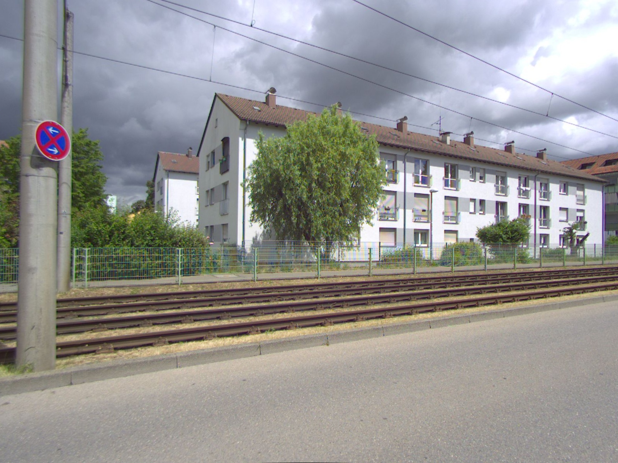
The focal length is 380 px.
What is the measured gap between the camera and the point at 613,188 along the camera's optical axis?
2255 inches

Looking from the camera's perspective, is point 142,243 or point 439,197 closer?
point 142,243

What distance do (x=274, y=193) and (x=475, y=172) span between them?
72.6 feet

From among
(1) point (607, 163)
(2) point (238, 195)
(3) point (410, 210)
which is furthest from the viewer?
(1) point (607, 163)

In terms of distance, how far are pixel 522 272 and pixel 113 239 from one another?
17.4 metres

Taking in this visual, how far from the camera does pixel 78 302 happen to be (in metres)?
9.21

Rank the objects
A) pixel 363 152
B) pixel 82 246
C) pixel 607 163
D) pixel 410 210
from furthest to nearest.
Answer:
pixel 607 163, pixel 410 210, pixel 363 152, pixel 82 246

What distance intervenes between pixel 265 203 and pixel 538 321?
13.9 m

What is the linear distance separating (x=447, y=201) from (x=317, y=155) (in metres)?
18.0

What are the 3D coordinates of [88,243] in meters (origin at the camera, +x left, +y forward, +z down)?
(7.17, 12.35, 0.37)

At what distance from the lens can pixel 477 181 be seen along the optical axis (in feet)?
112

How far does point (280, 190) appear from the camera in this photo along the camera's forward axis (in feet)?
65.6

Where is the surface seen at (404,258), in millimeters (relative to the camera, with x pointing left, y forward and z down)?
(-5036, 19939, 1363)

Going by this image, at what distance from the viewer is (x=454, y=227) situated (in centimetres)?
3290

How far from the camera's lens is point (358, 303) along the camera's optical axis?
371 inches

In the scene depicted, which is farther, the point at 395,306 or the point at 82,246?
the point at 82,246

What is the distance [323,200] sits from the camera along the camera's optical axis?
1965 cm

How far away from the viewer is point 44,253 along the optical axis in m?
11.8

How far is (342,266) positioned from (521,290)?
333 inches

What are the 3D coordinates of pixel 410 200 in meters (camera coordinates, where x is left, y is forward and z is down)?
(-8.05, 30.26, -2.34)

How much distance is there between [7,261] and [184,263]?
5174 mm

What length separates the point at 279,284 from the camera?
11.9m
